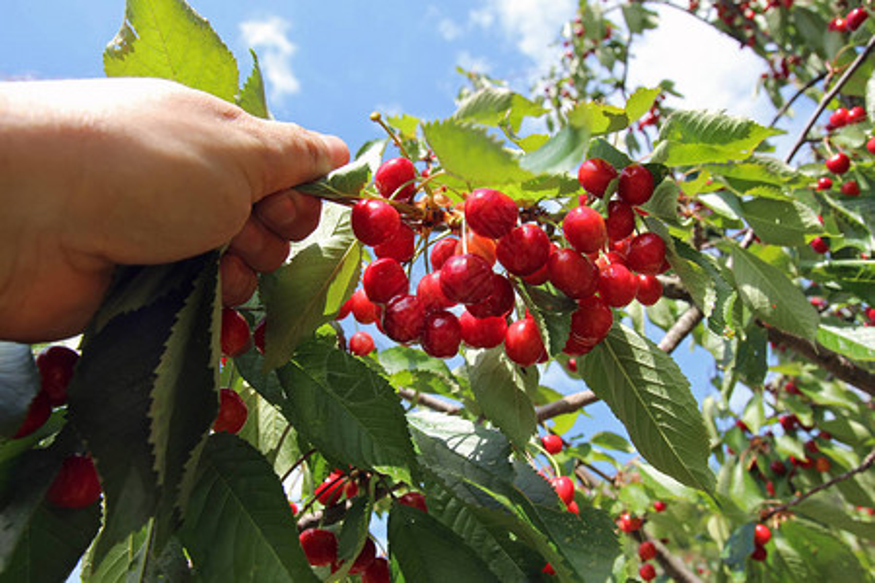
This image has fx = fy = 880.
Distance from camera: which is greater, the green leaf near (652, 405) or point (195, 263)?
The green leaf near (652, 405)

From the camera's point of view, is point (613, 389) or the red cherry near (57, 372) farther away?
Point (613, 389)

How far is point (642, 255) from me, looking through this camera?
34.4 cm

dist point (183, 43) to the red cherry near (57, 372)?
12.4 cm

